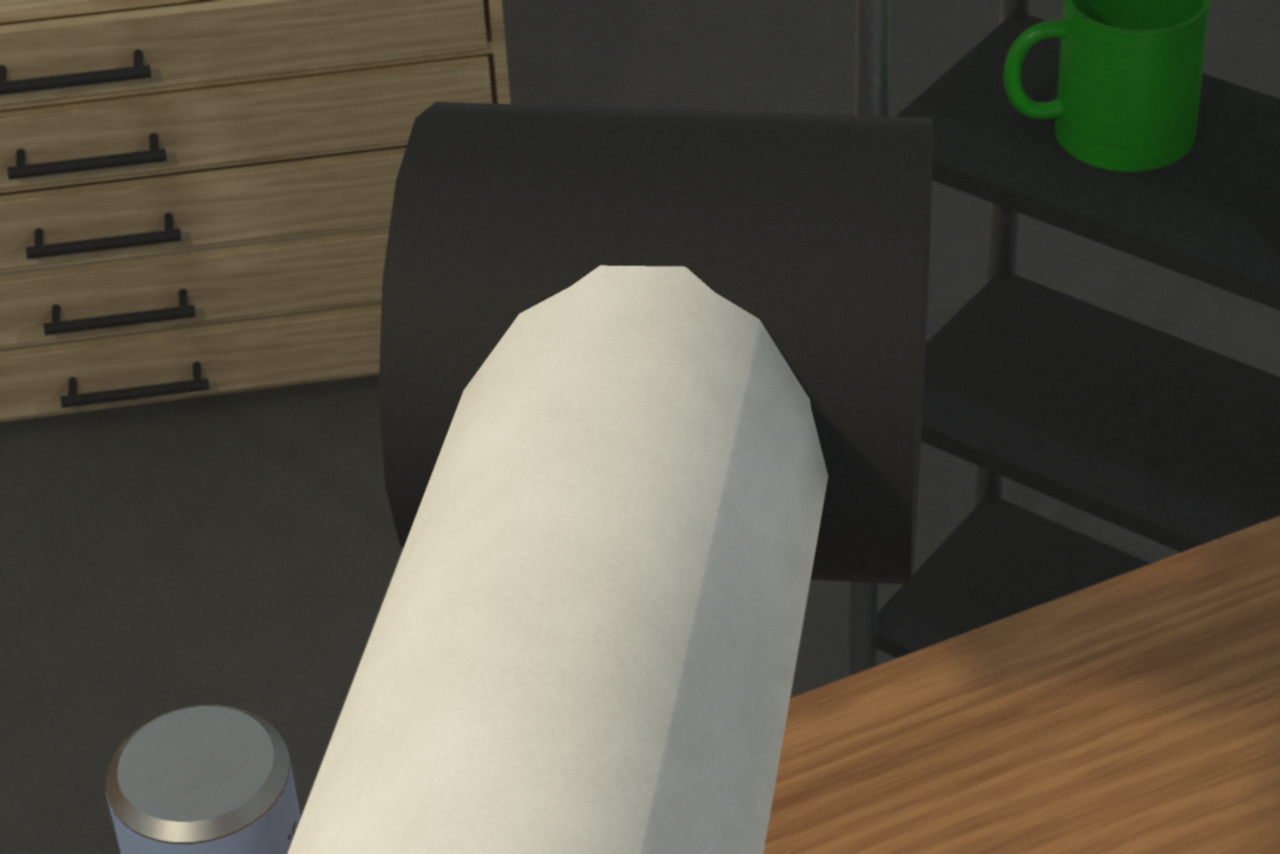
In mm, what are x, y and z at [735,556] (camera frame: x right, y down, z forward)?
(15, 20, 429)

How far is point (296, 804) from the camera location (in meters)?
0.805

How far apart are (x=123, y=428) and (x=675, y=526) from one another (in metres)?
2.177

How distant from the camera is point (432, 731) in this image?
1.250 ft

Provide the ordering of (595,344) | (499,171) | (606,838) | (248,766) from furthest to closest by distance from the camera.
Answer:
(248,766), (499,171), (595,344), (606,838)

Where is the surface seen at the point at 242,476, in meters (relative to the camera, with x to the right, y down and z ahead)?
(-0.359, 0.045, 2.489)

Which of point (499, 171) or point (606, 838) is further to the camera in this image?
point (499, 171)

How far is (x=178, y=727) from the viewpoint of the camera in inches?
31.62

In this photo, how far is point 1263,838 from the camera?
92.8 cm

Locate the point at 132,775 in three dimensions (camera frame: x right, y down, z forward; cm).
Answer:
(-14.5, 10.0, 78.9)

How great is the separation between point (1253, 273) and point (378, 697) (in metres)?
1.263

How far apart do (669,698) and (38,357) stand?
218.6 cm

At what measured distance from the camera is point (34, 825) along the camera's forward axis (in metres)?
2.181

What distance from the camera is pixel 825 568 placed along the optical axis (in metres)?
0.504

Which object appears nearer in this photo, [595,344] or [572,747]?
[572,747]

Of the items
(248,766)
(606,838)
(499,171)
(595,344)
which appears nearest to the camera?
(606,838)

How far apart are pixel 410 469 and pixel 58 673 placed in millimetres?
1879

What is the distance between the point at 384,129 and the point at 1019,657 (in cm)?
149.1

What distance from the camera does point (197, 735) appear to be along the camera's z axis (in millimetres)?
800

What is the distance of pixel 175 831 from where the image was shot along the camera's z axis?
0.775 metres

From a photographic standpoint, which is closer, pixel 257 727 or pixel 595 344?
pixel 595 344

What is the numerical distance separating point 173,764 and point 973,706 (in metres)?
0.315

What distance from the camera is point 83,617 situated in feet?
7.738
